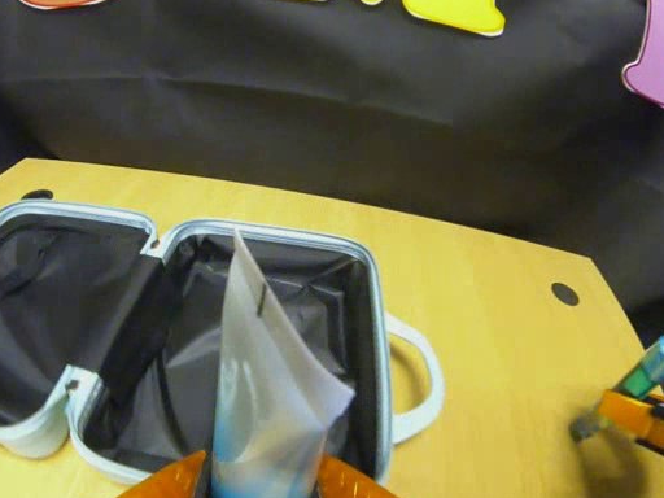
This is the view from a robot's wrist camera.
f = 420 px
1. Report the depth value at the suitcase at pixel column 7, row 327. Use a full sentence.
From the viewpoint of this photo, the suitcase at pixel column 7, row 327 is 0.270 metres away.
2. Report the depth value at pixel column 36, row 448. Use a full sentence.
From the viewpoint of this photo, pixel column 36, row 448 is 0.204 metres away.
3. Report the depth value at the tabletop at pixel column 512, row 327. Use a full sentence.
From the viewpoint of this photo, the tabletop at pixel column 512, row 327 is 0.493 metres away.
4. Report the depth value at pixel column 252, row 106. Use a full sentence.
From the viewpoint of this photo, pixel column 252, row 106 is 0.556 metres away.
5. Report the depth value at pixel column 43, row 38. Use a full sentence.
From the viewpoint of this photo, pixel column 43, row 38 is 0.459 metres away.
